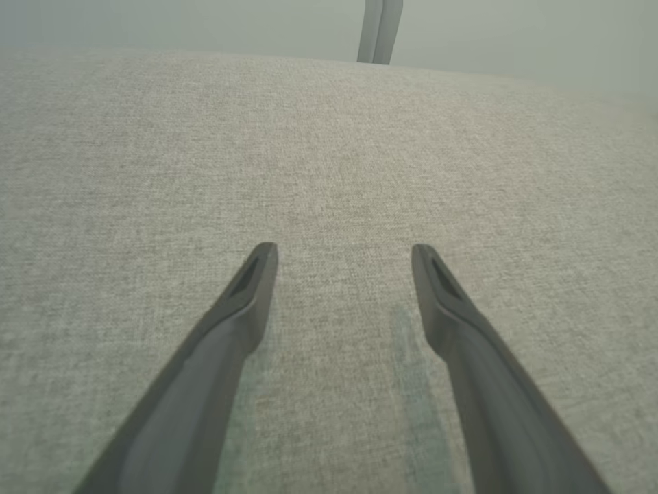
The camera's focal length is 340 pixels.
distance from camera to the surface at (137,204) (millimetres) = 137
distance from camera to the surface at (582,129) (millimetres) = 251
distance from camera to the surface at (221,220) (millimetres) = 137
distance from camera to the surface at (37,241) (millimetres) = 120
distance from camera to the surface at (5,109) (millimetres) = 177
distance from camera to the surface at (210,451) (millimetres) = 67
